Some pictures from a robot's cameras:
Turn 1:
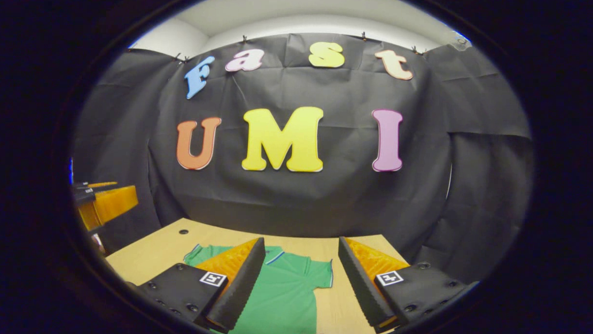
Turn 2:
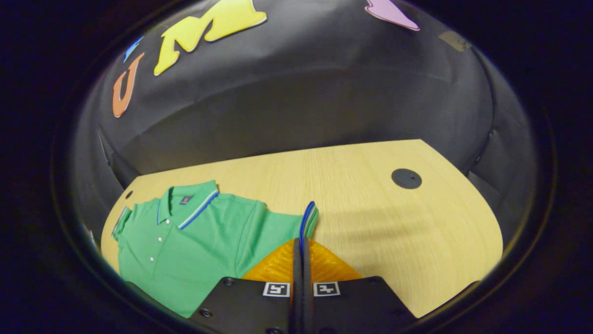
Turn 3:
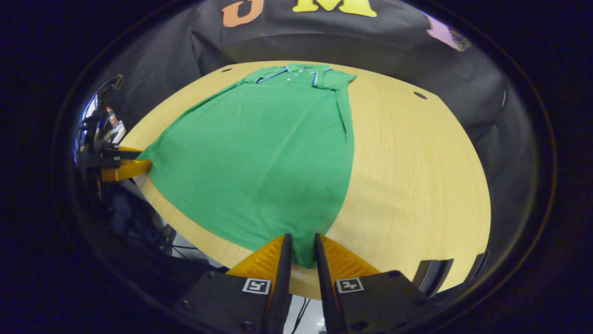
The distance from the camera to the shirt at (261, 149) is 213 mm.
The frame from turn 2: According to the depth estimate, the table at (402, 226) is 145 mm from the camera.
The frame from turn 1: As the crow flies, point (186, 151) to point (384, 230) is 1135 mm.
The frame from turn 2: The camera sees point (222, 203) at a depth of 233 mm.
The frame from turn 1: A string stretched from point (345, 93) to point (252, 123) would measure 456 mm.
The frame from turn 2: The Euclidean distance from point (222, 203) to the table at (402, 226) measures 270 mm.
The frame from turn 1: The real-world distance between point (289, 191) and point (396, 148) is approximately 527 mm.
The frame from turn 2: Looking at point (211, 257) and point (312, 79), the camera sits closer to point (211, 257).
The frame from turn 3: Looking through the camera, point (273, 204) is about 162 mm away.
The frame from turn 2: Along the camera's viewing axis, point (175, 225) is 192 mm out.
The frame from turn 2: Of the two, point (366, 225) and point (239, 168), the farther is point (239, 168).
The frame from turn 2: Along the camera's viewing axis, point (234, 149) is 365 mm out.
